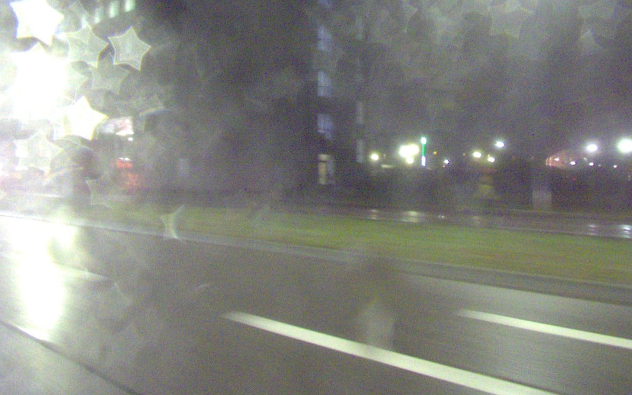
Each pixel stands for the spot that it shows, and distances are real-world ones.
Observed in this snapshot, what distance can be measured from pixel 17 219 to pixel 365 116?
1685 inches

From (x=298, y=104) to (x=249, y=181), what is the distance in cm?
892

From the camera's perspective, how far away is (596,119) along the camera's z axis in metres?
20.6

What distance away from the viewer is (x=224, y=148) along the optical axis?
42755 mm

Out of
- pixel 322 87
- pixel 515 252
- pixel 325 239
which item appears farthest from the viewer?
pixel 322 87

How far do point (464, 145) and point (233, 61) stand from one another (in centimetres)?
3132

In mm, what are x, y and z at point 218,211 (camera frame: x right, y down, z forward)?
(-2895, 410, 15506)

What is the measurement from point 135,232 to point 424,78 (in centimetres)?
1514

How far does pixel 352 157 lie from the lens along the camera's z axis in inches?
2078

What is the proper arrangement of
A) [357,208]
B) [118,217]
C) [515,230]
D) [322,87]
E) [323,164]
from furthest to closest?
[322,87] → [323,164] → [357,208] → [118,217] → [515,230]

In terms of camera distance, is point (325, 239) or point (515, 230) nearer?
point (325, 239)

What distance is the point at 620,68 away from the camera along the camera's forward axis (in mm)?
20730

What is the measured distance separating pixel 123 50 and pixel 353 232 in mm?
48645

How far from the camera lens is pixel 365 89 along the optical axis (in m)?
54.5

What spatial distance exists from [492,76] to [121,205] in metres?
16.9

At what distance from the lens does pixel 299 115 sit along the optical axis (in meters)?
46.2

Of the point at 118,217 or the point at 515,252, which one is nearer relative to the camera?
the point at 515,252

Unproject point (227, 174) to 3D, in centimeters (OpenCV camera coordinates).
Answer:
(-724, -182, 4262)

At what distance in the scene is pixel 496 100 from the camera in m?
22.0

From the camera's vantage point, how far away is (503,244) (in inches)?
358

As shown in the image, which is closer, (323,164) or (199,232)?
(199,232)

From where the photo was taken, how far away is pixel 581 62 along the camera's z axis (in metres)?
20.3

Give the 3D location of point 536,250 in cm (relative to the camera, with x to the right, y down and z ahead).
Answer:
(332, 76, 823)
